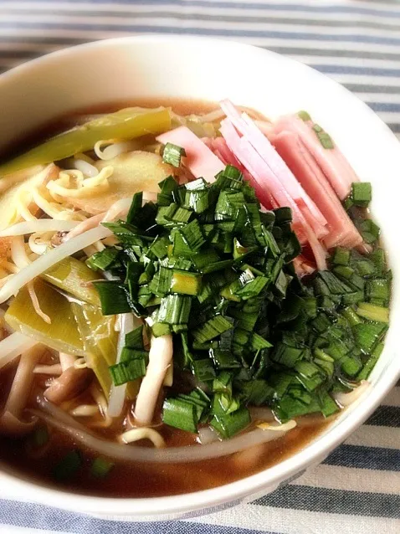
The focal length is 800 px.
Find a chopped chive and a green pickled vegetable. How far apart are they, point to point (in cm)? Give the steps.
Chopped chive: at (212, 329), depth ≈ 27.2 cm
Green pickled vegetable: at (100, 344), depth ≈ 28.3 cm
Difference in the image plane ≈ 4.0 cm
Depth difference = 28.3 - 27.2 = 1.1 cm
Distance = sqrt(difference in the image plane^2 + depth difference^2) = sqrt(4.0^2 + 1.1^2) = 4.1 cm
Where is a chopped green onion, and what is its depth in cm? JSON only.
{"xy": [231, 423], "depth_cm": 27.6}
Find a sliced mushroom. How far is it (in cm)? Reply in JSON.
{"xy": [69, 385], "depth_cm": 28.9}
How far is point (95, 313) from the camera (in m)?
0.289
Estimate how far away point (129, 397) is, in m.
0.288
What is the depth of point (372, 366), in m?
0.289
